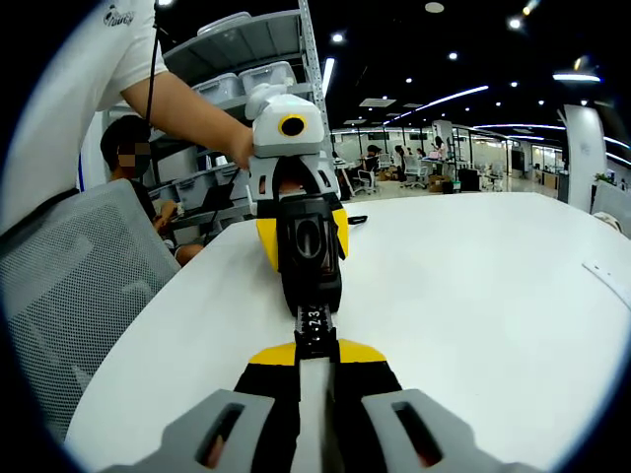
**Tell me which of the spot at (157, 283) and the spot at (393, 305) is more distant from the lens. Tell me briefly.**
Farther: the spot at (157, 283)

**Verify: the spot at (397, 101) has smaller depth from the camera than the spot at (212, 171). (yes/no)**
no

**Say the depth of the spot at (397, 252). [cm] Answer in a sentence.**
That's 23.3 cm.

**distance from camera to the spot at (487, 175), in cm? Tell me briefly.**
371.7 cm, roughly.

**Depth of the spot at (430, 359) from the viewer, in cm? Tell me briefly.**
9.9 cm or so.

